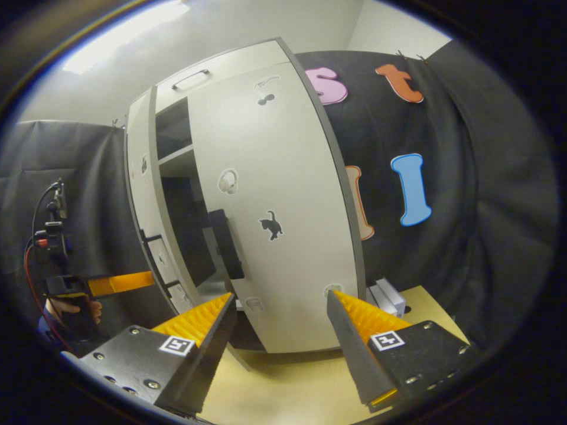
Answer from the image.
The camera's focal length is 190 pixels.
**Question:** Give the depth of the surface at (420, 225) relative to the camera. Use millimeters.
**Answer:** 672 mm.

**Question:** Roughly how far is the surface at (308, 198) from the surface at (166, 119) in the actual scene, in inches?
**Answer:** 19.2 in.

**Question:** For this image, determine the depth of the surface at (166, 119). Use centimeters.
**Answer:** 42.3 cm.

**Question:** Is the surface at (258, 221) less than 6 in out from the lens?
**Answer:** No.

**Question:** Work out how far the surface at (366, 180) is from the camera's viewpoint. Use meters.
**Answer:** 0.685 m.

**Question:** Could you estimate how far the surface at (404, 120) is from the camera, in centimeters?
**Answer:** 60.8 cm.

